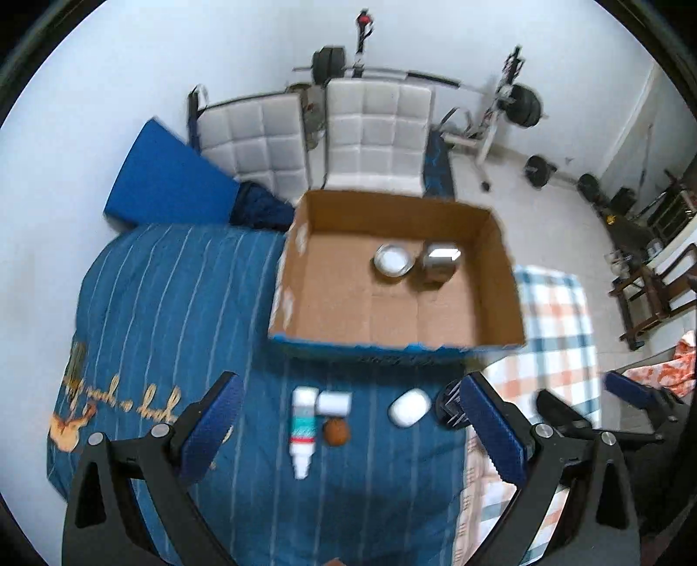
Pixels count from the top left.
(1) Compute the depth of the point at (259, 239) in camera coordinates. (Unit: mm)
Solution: 484
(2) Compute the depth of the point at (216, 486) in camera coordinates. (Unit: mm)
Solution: 292
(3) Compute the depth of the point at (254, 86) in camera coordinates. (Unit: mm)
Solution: 973
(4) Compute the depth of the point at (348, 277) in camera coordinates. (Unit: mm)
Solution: 452
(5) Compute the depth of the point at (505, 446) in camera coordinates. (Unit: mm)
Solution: 67
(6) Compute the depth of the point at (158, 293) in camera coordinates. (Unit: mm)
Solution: 413
